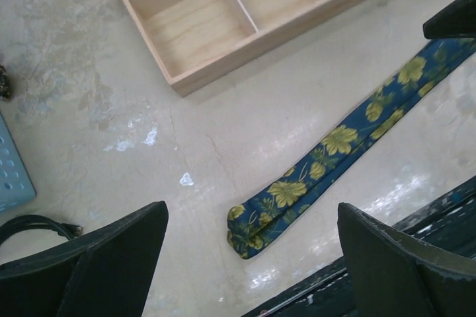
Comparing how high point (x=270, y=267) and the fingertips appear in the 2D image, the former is lower.
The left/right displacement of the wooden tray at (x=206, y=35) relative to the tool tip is 2.7 inches left.
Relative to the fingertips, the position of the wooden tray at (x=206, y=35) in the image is higher.
